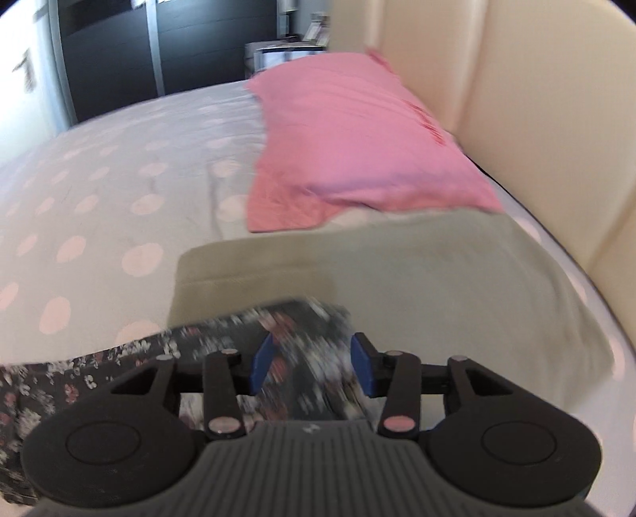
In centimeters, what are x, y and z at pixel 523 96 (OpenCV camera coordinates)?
(43.2, -34.8, 42.0)

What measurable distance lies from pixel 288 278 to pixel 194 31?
6.748ft

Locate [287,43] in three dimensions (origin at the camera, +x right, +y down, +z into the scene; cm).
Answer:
(-13.3, -116.0, 123.5)

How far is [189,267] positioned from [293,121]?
1.288 ft

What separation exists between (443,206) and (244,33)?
1.935 meters

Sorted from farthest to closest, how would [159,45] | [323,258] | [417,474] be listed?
[159,45]
[323,258]
[417,474]

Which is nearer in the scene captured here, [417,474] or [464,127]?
[417,474]

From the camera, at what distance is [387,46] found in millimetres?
758

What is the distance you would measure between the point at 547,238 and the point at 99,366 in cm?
75.7

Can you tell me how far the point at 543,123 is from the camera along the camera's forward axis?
400mm

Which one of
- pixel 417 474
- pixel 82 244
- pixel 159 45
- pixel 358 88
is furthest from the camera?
pixel 159 45

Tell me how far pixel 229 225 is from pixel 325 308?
0.852ft

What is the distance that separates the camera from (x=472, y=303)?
26.9 cm

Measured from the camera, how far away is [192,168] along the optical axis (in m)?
0.558

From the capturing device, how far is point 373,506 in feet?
0.115

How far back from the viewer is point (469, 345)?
0.242 m

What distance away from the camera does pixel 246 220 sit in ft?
1.465

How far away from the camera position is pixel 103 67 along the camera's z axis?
1.276 m

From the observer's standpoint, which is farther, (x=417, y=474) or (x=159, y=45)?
(x=159, y=45)

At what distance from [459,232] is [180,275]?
1.057 feet

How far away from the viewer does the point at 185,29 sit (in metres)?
1.353

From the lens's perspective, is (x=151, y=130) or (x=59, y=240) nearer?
(x=59, y=240)

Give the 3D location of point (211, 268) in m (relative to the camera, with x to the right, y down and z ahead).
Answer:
(-0.102, 0.002, 0.286)
